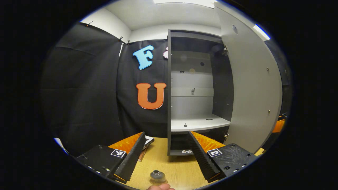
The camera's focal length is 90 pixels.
[request] Can you see whether the surface at (132, 39) or the grey cabinet seen at (195, 86) is farther from the camera?
[reply] Measured from the camera, the farther of the surface at (132, 39) and the grey cabinet seen at (195, 86) is the surface at (132, 39).
[request] Which has the larger depth value, the surface at (155, 41) or the surface at (224, 104)?
[reply] Of the surface at (155, 41) and the surface at (224, 104), the more distant from the viewpoint is the surface at (155, 41).
[request] Does the camera see the surface at (213, 38) from a shorter distance than the surface at (114, 126)?
[reply] yes
[request] Which one is closer to the lens, the surface at (176, 128) or the surface at (133, 97), in this image?
[reply] Of the surface at (133, 97) and the surface at (176, 128), the one nearer the lens is the surface at (176, 128).
[request] Let me check the distance from the surface at (213, 38) to the grey cabinet seen at (195, 86).
[reply] From the surface at (213, 38) to the grey cabinet seen at (195, 86) it is 21.7 cm.
[request] What's the 3D distance the surface at (176, 128) to the surface at (155, 41)?
[reply] The distance of the surface at (176, 128) from the surface at (155, 41) is about 53.5 cm.
